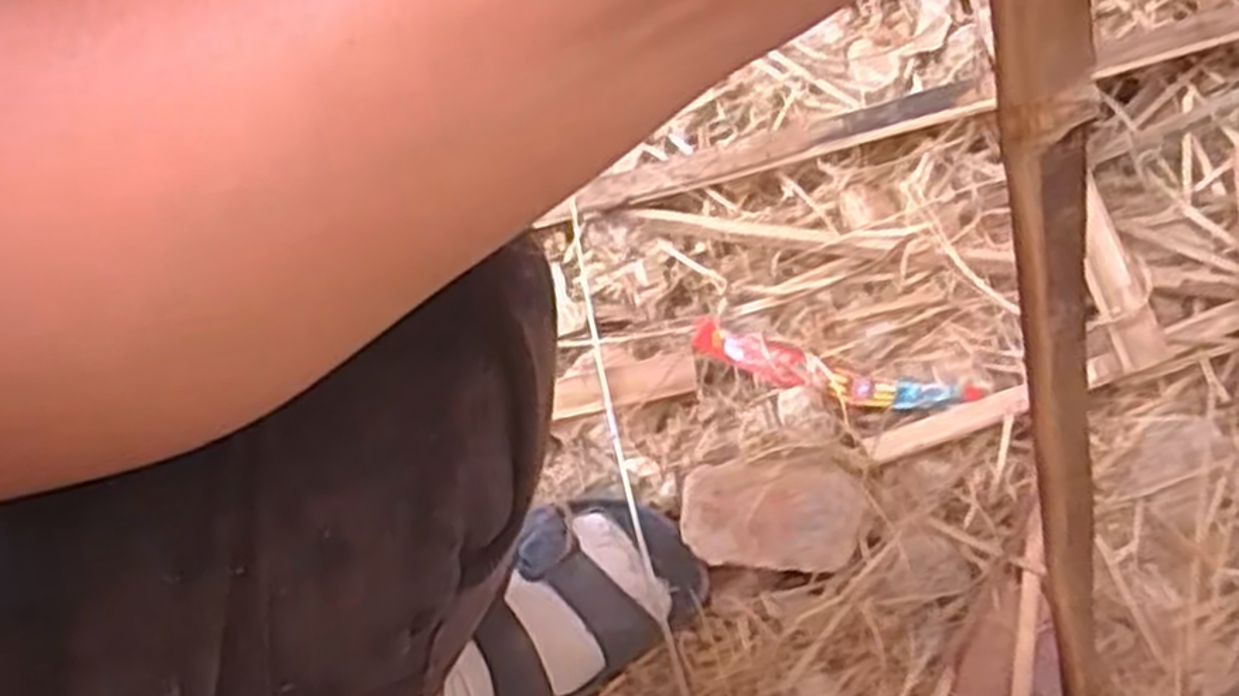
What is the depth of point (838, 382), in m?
0.700
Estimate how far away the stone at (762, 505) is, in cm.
65.5
